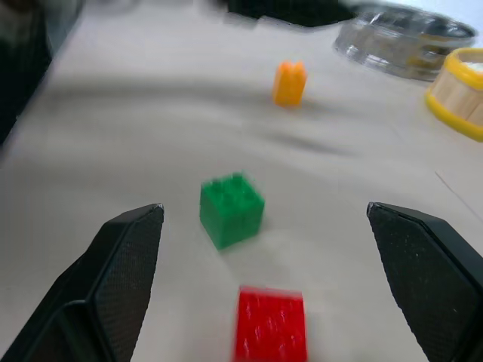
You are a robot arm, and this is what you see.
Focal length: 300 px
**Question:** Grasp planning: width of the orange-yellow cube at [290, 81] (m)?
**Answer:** 0.03

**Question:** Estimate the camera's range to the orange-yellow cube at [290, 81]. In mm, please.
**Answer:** 327

